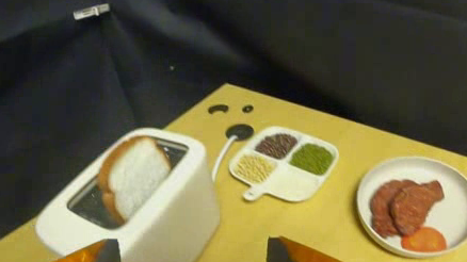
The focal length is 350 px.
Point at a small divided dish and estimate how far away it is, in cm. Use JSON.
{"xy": [283, 164], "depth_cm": 54.5}
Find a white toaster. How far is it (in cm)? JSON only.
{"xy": [164, 233], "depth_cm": 34.1}
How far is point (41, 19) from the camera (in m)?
0.793
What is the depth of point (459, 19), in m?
0.424
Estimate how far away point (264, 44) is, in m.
0.733
